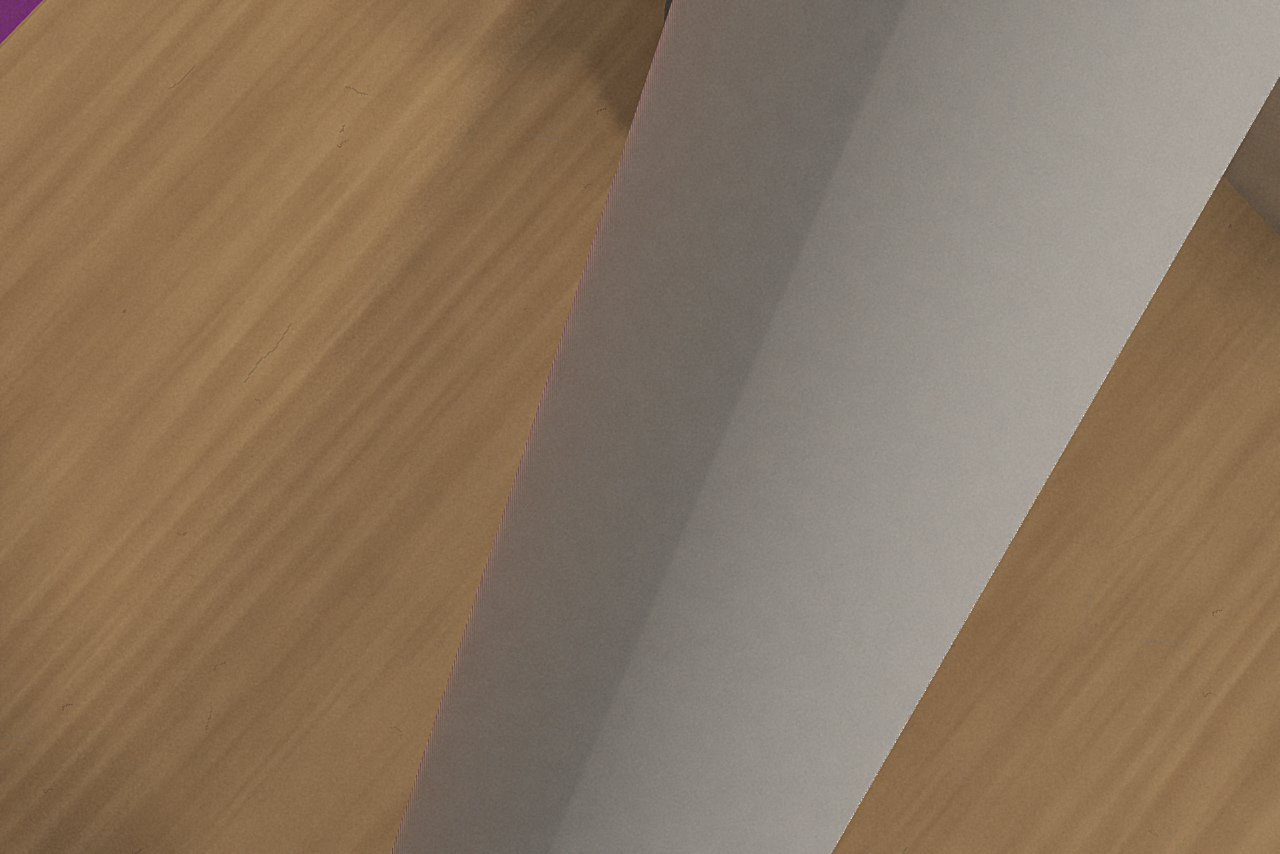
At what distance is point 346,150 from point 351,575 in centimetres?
12.0

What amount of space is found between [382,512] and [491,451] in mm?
34

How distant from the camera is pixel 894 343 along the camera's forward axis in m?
0.18

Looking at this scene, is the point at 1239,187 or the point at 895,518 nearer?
the point at 895,518

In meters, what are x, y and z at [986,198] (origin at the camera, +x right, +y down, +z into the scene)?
(0.032, -0.021, 0.168)

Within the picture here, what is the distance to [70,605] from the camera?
0.49m

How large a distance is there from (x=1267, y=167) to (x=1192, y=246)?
0.102 feet

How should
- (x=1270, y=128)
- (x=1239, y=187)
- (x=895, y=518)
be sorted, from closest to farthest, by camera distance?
(x=895, y=518) < (x=1270, y=128) < (x=1239, y=187)

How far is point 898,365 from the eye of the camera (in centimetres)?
18.1

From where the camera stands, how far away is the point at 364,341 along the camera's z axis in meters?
0.50

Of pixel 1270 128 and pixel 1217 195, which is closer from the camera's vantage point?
pixel 1270 128

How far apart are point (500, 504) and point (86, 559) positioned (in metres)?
0.11

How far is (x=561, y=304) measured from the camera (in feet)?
1.66

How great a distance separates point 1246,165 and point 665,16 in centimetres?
16.4

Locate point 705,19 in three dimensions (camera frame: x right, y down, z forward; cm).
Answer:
(0.6, -4.0, 18.0)

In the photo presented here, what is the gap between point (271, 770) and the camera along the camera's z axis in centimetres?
48.2

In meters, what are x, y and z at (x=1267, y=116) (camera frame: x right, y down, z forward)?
(0.162, -0.080, 0.473)

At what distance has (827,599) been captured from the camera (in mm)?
202

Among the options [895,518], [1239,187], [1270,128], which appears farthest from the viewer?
[1239,187]

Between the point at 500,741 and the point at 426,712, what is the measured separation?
256 mm

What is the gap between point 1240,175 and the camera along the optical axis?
0.51 meters

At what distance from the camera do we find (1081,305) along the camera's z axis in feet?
0.59

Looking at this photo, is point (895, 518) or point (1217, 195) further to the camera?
point (1217, 195)
